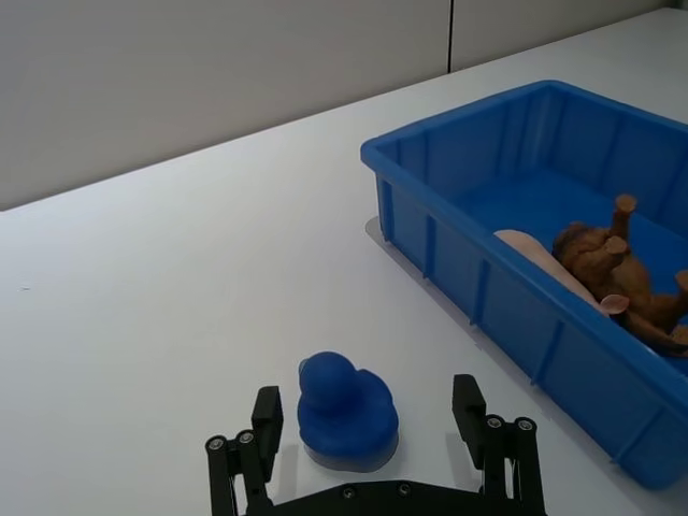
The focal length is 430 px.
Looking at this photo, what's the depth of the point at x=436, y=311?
about 26.1 centimeters
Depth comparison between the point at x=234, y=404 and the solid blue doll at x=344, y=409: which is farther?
the point at x=234, y=404
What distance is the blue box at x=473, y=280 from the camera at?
about 22.4 centimeters
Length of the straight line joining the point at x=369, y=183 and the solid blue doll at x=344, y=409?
about 23.0 centimeters
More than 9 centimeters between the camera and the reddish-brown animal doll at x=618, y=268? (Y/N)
Y
